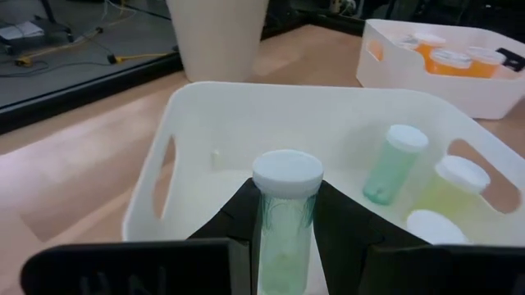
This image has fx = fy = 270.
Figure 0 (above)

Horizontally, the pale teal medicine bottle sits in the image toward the right.
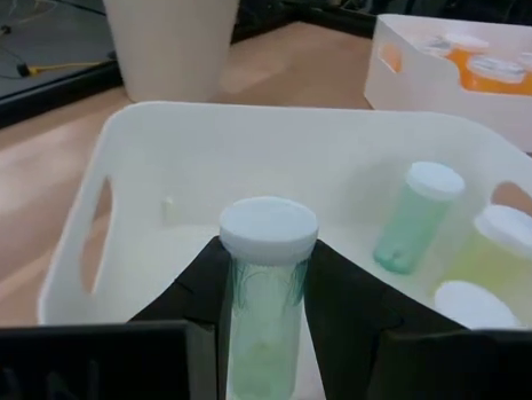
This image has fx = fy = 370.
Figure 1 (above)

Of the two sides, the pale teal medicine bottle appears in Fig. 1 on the right.
